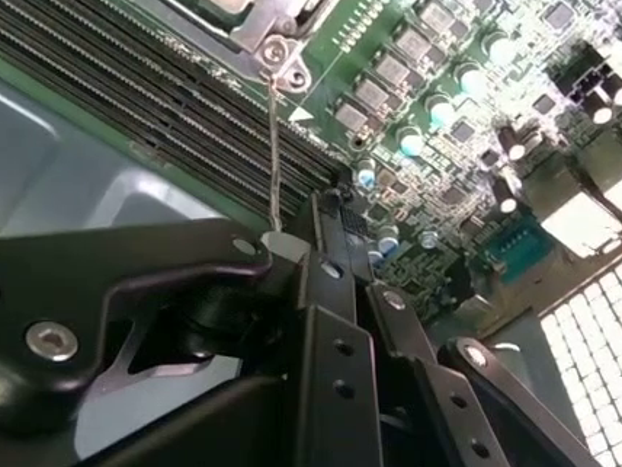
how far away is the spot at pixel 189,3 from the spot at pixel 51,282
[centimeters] Approximately 13.2 cm.
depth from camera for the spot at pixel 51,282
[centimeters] Approximately 7.9 cm.
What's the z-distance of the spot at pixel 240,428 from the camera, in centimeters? Approximately 7.9 cm.
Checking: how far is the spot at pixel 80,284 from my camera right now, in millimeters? Approximately 81 mm.
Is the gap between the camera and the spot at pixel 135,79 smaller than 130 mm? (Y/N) N.
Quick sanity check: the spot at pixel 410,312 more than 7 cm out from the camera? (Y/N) Y.
